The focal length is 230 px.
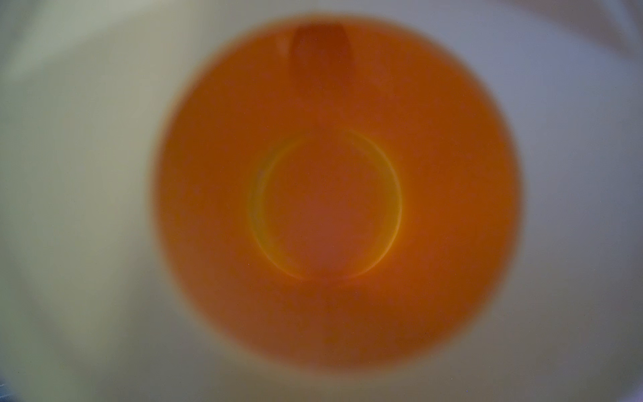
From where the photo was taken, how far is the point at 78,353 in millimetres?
56
